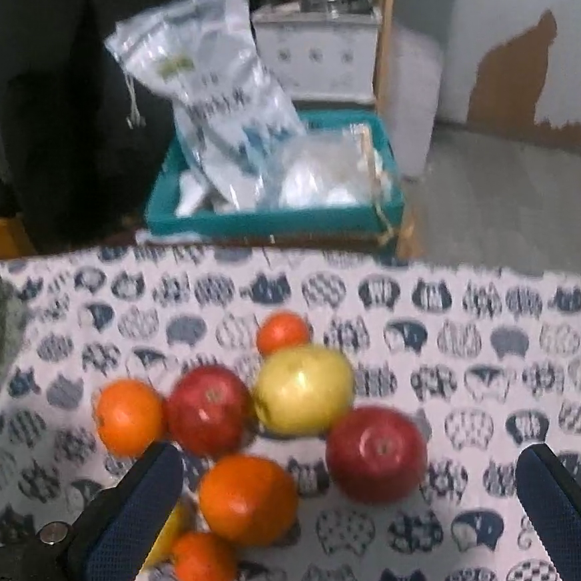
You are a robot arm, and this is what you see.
Q: Any idea how wide the dark red apple at pixel x=376, y=451 is?
[a] 6.8 cm [b] 3.2 cm
A: a
Q: Tell me the distance between the camera and the dark red apple at pixel x=376, y=451.
[a] 43.4 cm [b] 25.7 cm [c] 15.2 cm
A: b
